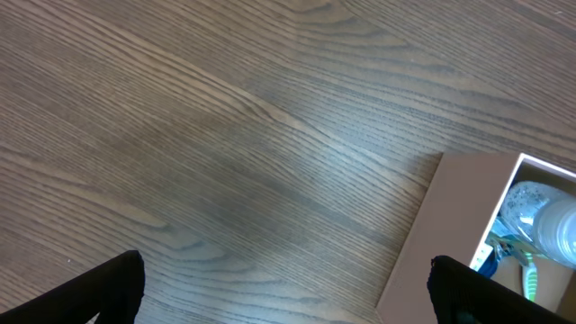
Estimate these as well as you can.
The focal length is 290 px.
[INFO] the box seen at x=474, y=176 L/R: right
[INFO] the box seen at x=474, y=176 distance from lens: 0.24 metres
